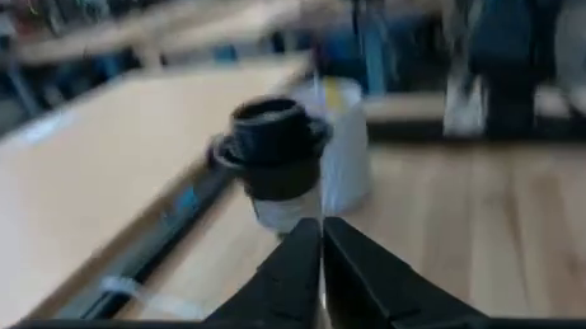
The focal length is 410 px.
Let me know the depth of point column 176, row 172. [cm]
71.2 centimetres

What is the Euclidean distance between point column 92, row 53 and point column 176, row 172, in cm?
188.6 centimetres

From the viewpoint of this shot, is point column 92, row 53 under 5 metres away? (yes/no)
yes

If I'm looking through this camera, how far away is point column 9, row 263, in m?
0.556 metres

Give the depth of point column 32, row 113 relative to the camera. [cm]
310.8 centimetres

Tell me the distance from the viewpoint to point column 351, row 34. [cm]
190.6 centimetres

